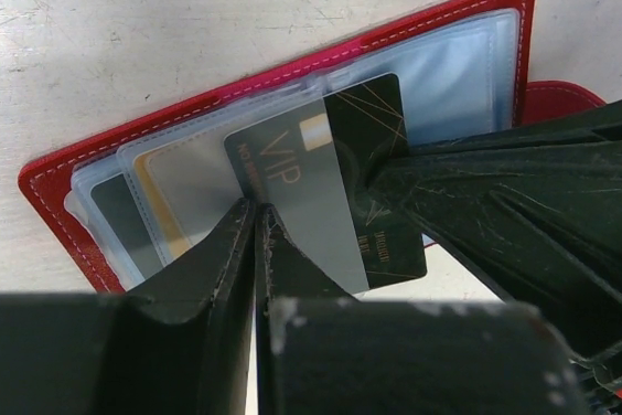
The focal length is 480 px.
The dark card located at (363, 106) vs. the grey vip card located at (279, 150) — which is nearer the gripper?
the grey vip card
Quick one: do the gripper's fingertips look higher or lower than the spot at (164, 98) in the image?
lower
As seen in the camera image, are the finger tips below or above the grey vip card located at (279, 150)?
below
